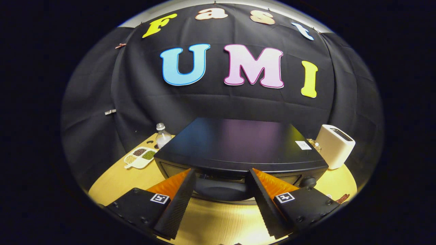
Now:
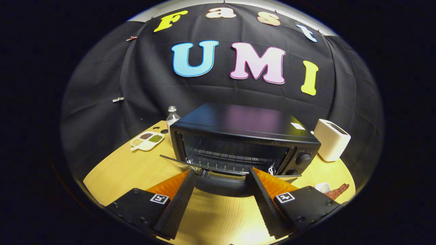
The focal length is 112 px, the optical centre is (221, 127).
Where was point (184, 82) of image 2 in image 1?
[176, 91]
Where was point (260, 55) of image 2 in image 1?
[256, 58]
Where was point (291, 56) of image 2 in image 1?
[289, 57]
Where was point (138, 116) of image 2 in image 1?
[132, 129]
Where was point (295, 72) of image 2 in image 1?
[293, 74]
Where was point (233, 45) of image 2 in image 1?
[225, 47]
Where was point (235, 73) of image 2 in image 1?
[229, 79]
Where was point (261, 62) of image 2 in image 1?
[257, 65]
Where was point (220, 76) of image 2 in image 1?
[214, 83]
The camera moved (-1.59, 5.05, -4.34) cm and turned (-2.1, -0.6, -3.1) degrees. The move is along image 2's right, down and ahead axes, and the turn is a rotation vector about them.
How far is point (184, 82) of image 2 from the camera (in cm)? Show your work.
In image 1: (176, 91)
Lens distortion: too large to triangulate
Depth ≈ 65.4 cm
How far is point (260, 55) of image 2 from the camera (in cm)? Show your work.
In image 1: (256, 58)
Lens distortion: too large to triangulate
Depth ≈ 54.1 cm
